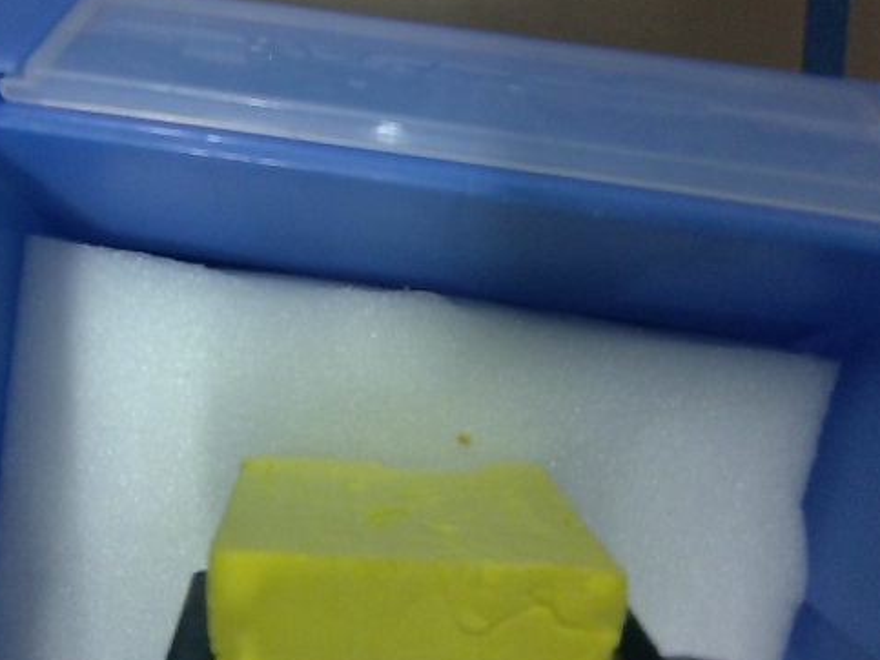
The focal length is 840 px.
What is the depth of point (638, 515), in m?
0.177
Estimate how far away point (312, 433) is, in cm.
17.8
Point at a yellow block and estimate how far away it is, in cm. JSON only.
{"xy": [416, 600], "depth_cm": 12.1}
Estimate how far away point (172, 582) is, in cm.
18.2
